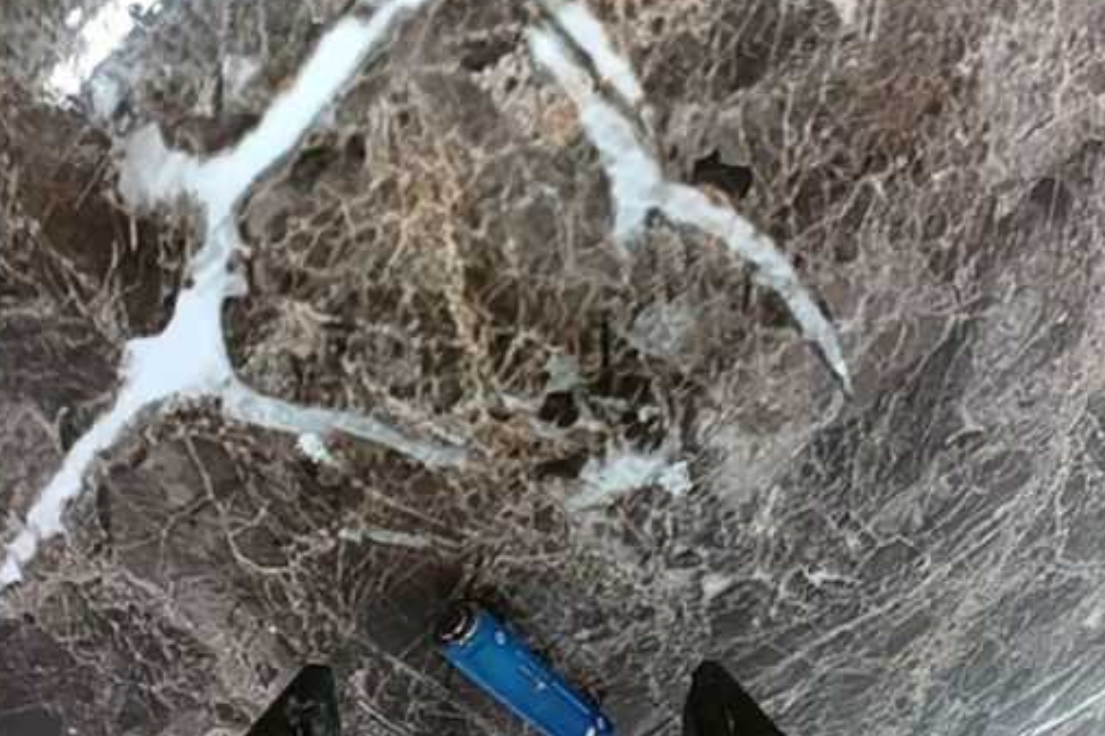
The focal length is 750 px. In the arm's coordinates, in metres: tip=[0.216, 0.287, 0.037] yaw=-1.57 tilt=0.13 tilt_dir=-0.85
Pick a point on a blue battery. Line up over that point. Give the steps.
Blue battery: pixel (478, 645)
Where the gripper would land: (500, 608)
Gap right in the picture ≈ -0.004 m
Gap up in the picture ≈ -0.004 m
Picture right, in the arm's axes = (cos(yaw), sin(yaw)) = (cos(-1.57), sin(-1.57)) = (0.001, -1.000)
Picture up, in the arm's axes = (-sin(yaw), cos(yaw)) = (1.000, 0.001)
Move = gap right * picture right + gap up * picture up = -0.004 * (0.001, -1.000) + (-0.004) * (1.000, 0.001) = (-0.004, 0.004) m
Goal = tip + move = (0.216, 0.287) + (-0.004, 0.004) = (0.212, 0.291) m
Distance to move = sqrt((-0.004)^2 + 0.004^2) = 0.006 m
Lined up to begin with (within 0.02 m)? 0.006 < 0.02, so yes
